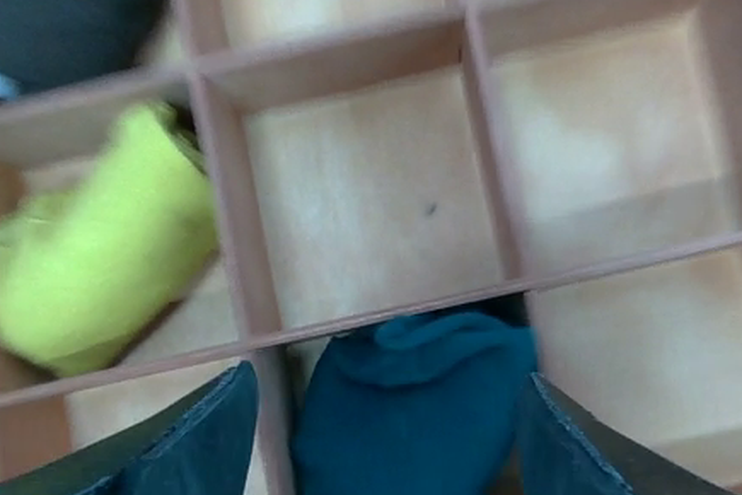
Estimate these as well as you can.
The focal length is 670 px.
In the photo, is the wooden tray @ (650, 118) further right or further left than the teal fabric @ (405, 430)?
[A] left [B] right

B

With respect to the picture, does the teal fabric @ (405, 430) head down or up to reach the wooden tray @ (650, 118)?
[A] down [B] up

B

